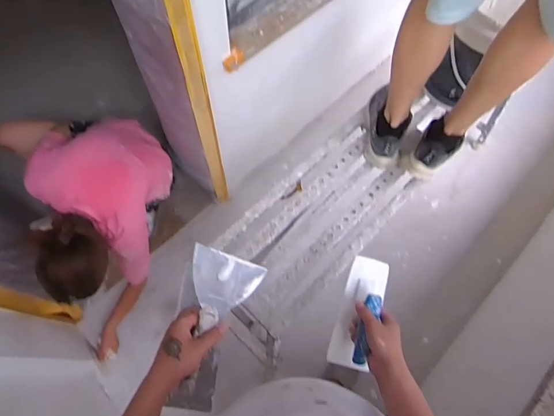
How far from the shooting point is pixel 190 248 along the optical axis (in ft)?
5.481

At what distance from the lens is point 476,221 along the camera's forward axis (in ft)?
6.057

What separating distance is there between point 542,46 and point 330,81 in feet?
3.858

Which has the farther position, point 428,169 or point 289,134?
point 289,134

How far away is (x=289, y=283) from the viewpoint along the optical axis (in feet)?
3.138

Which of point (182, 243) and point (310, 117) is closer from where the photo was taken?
point (182, 243)

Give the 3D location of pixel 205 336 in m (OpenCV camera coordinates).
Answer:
(-0.111, 0.200, 0.591)

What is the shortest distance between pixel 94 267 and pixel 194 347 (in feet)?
2.126

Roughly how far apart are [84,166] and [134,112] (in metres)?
0.668

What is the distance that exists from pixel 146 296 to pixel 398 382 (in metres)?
1.220

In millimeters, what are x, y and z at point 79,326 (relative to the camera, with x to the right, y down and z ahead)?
(-809, 486, 1545)

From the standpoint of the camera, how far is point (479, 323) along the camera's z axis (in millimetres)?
1592

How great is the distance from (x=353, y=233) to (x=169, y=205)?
38.31 inches

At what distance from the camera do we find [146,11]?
2.867 feet

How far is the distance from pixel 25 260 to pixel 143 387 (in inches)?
31.74

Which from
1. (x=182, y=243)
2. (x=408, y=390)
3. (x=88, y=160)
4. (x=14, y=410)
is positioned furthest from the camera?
(x=182, y=243)

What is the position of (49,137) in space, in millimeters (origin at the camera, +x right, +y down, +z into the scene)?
(-724, -223, 1205)

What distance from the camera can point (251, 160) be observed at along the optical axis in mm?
1851

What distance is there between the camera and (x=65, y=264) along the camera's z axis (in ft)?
3.322

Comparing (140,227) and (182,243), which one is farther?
(182,243)

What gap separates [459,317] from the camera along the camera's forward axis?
1678 mm

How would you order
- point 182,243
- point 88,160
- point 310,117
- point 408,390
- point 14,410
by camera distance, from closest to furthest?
point 408,390, point 14,410, point 88,160, point 182,243, point 310,117

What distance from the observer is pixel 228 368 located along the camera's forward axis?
179.1 centimetres
